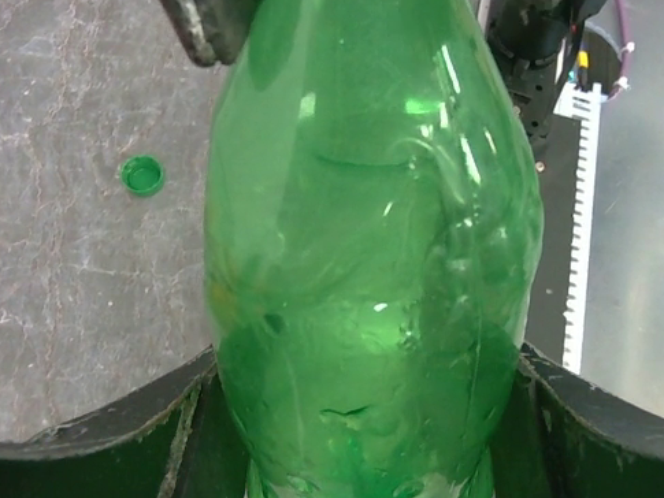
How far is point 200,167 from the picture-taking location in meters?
0.434

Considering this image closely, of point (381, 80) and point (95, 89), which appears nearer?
point (381, 80)

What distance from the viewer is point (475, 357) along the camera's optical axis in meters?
0.092

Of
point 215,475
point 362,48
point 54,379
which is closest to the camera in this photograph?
point 362,48

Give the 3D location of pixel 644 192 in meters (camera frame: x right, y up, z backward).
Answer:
(0.275, 0.050, -0.450)

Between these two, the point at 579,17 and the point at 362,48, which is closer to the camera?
the point at 362,48

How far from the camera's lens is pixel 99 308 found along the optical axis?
1.281 feet

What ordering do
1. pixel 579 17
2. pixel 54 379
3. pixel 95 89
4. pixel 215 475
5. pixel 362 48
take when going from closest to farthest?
pixel 362 48, pixel 215 475, pixel 54 379, pixel 579 17, pixel 95 89

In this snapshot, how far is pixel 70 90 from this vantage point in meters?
0.450

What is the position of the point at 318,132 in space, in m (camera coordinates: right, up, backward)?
(-0.002, 0.017, -0.078)

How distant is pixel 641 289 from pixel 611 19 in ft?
0.922

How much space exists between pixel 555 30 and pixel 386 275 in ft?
1.469

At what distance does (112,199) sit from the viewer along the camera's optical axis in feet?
1.378

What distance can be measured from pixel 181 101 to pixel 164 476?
41.9 centimetres

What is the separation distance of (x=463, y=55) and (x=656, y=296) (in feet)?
1.390

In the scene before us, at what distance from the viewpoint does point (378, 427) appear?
0.298ft

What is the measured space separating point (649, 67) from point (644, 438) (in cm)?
54.8

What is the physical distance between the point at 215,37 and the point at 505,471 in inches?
3.95

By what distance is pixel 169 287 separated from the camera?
39.9 centimetres

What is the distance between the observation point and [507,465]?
0.110 meters

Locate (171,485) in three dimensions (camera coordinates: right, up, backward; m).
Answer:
(-0.023, -0.035, -0.079)

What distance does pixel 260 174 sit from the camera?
8.2 centimetres
